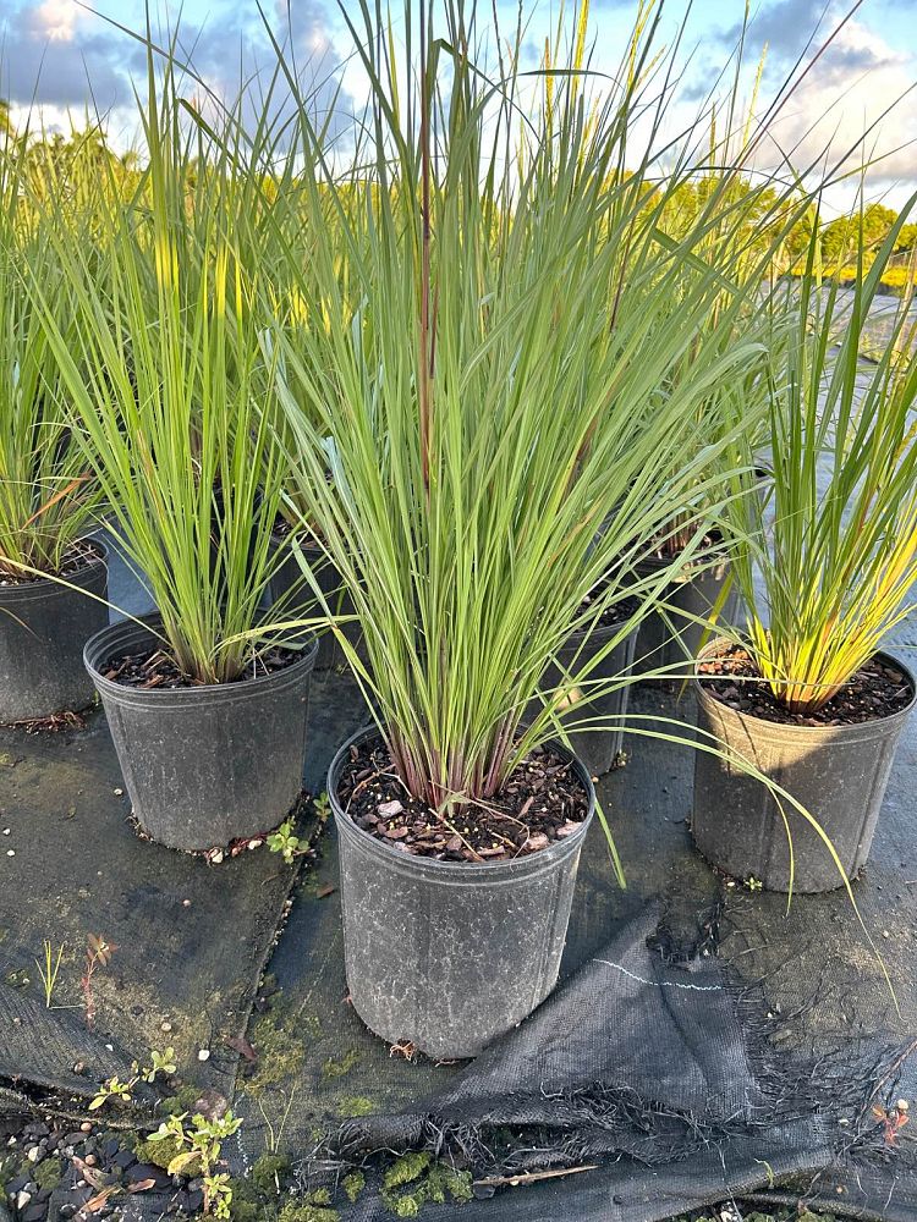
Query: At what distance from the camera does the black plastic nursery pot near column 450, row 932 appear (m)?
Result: about 1.1 m
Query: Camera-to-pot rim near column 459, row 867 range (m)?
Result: about 1.0 m
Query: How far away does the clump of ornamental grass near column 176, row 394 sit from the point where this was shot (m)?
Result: about 1.2 m
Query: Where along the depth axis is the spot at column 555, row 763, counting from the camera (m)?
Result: about 1.2 m
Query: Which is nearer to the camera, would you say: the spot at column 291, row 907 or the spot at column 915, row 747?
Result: the spot at column 291, row 907
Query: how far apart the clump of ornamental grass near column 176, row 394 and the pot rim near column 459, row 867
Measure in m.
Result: about 0.6 m
